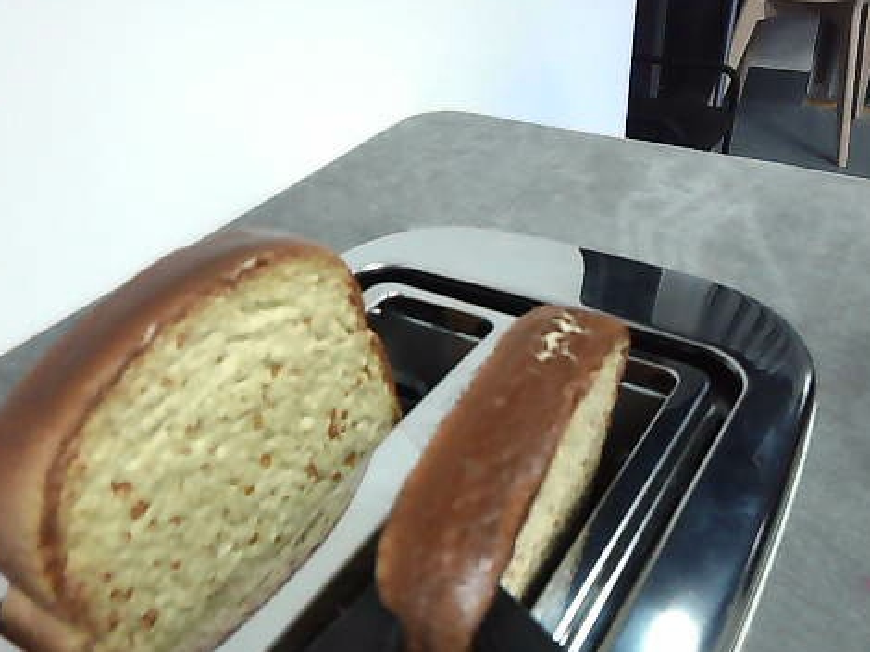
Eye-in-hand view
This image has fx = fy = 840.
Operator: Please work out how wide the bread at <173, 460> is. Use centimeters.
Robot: About 6.6 centimeters, judging by the image.
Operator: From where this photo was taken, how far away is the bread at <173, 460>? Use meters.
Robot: Roughly 0.173 meters from the viewpoint.
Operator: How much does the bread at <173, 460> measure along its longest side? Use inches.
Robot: That's around 4.2 inches.
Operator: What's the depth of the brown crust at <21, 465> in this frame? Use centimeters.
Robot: Roughly 15.3 centimeters.
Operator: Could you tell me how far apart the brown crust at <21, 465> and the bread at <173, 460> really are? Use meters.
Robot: Roughly 0.029 meters.
